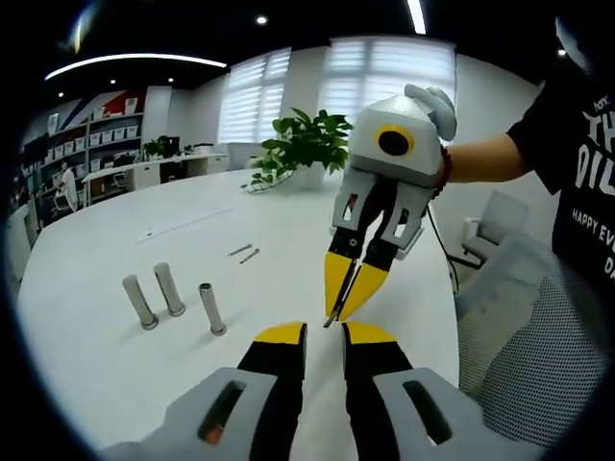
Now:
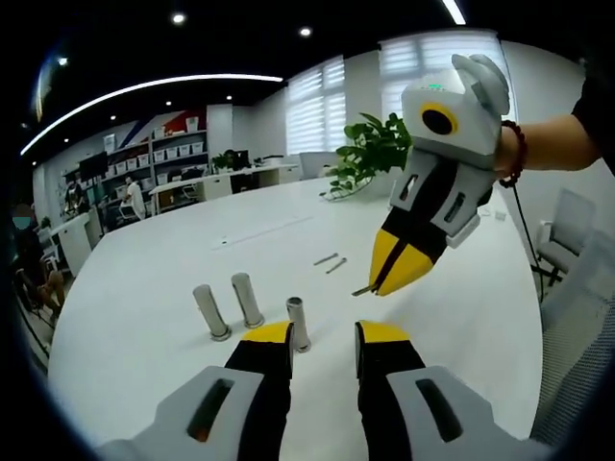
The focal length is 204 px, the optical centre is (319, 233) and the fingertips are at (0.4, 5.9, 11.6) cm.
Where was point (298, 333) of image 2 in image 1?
[211, 316]
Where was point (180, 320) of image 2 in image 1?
[113, 312]
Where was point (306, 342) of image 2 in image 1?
[221, 325]
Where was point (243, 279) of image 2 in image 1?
[164, 268]
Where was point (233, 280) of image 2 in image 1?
[156, 270]
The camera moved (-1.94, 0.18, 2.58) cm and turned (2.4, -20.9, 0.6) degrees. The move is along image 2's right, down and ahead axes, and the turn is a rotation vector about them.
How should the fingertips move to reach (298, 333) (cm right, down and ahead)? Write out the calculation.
In image 1: (211, 316)
Lens distortion: too large to triangulate
Estimated depth ≈ 17.1 cm
Right of the camera ≈ -1.9 cm
Down from the camera ≈ 9.2 cm
Offset = (right, down, depth) - fingertips = (-1.9, 9.2, 17.1) - (0.4, 5.9, 11.6) = (-2.3, 3.3, 5.5) cm
Would the fingertips close on that exact spot? no
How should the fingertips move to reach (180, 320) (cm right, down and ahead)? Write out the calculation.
In image 1: (113, 312)
Lens distortion: too large to triangulate
Estimated depth ≈ 20.3 cm
Right of the camera ≈ -18.3 cm
Down from the camera ≈ 11.4 cm
Offset = (right, down, depth) - fingertips = (-18.3, 11.4, 20.3) - (0.4, 5.9, 11.6) = (-18.7, 5.5, 8.7) cm
Would the fingertips close on that exact spot? no
